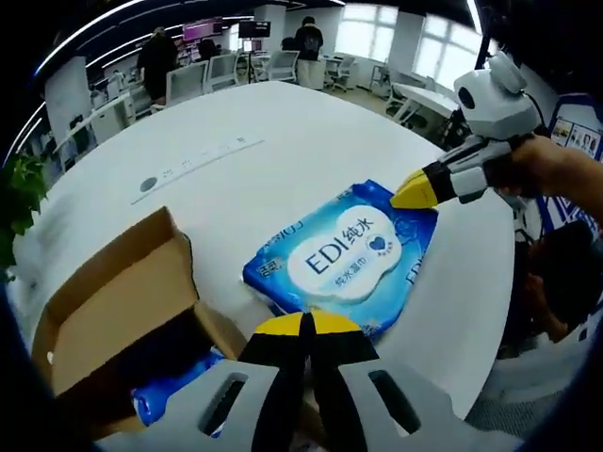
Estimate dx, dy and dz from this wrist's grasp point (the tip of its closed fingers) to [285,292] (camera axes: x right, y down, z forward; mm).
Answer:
(-14, 0, 15)

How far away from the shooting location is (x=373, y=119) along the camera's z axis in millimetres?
540

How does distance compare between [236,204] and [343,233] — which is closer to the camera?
[343,233]

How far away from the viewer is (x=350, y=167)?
1.129 ft

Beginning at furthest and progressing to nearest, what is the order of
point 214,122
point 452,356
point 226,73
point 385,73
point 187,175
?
point 385,73 > point 226,73 > point 214,122 > point 187,175 > point 452,356

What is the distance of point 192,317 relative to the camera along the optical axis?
96 millimetres

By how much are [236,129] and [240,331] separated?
42.6 centimetres

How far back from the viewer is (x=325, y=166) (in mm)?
337

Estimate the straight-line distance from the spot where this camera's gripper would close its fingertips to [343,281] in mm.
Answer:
39

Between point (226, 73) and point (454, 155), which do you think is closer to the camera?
point (454, 155)

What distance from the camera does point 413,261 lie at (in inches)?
6.39

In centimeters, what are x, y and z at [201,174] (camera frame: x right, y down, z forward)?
(-18.4, -8.4, 30.0)

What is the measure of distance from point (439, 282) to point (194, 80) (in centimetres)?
212.1

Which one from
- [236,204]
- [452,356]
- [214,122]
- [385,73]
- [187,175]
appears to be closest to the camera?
[452,356]

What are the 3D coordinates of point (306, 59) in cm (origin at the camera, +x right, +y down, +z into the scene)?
(-2.8, -257.7, 235.2)

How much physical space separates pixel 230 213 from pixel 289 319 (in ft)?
0.635

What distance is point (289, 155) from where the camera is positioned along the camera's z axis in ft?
1.147

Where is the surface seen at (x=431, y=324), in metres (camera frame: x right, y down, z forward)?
(0.142, 0.116, 0.176)

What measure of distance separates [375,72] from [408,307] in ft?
16.551

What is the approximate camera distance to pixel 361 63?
3.507m

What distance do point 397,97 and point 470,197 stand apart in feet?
7.149

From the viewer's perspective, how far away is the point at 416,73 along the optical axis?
297.2 cm

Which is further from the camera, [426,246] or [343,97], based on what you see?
[343,97]

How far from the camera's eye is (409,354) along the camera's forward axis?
0.155 metres

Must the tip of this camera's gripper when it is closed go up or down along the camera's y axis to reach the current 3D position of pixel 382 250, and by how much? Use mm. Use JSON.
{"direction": "up", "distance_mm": 27}

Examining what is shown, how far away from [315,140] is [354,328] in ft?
1.259

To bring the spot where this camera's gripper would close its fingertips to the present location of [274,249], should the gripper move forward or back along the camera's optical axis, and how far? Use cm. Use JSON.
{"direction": "forward", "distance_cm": 4.1}
